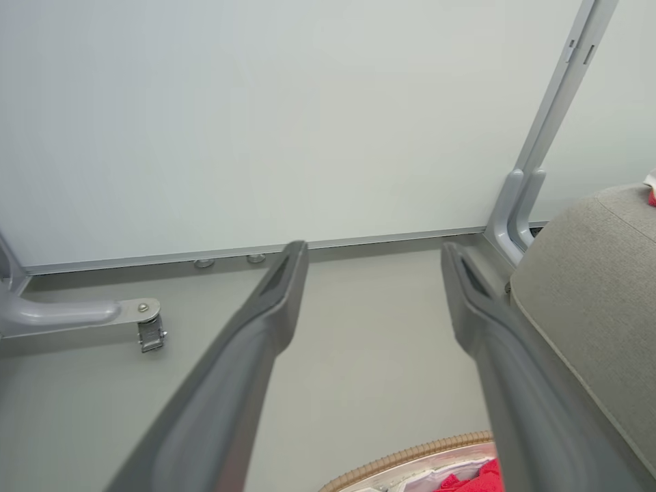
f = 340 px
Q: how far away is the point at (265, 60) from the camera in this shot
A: 17.5 inches or so.
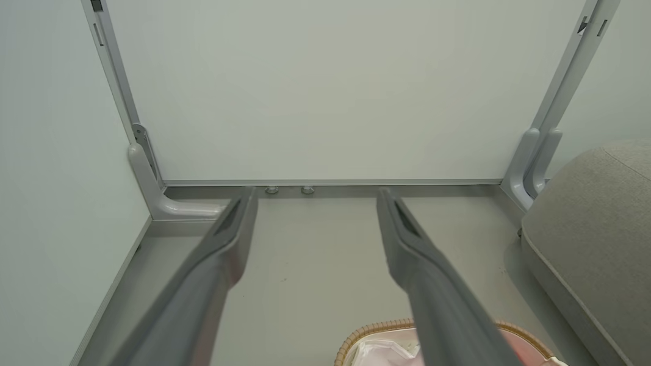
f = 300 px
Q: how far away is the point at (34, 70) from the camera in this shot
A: 11.9 inches or so.
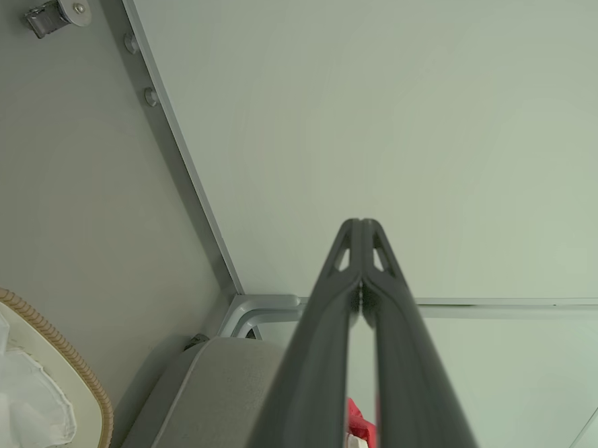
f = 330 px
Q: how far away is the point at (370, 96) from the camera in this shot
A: 21.3 inches or so.
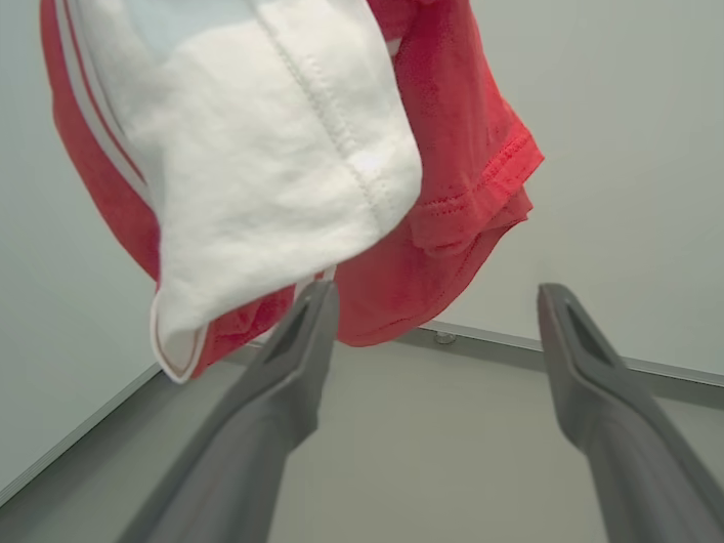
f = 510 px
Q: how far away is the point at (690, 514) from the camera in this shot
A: 2.2 inches or so.
